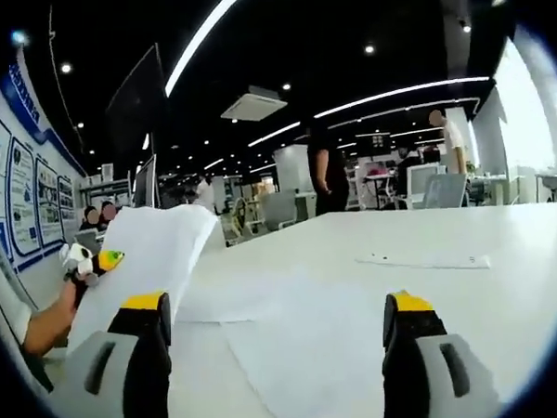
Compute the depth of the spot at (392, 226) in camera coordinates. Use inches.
About 23.4 inches
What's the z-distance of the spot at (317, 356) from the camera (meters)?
About 0.158 meters
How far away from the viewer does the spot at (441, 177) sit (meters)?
About 0.865 meters
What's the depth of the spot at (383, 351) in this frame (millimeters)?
About 138 millimeters
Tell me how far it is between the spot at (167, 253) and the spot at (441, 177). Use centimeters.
About 132.4 centimeters
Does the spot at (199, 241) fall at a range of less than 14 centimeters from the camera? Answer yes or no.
No
